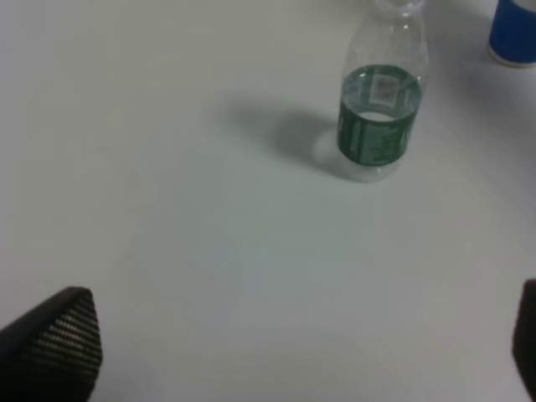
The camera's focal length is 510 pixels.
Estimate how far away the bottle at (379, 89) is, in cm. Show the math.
Actual size ≈ 5.6 cm
Opposite edges: (341, 86), (422, 93)
Size in the image = √((422 − 341)² + (93 − 86)²) = 81 px
Distance from the camera = focal length × actual size / size in the image = 510 × 5.6 / 81 = 35.3 cm
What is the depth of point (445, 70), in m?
0.50
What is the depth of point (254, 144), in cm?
44.4
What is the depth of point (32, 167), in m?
0.43
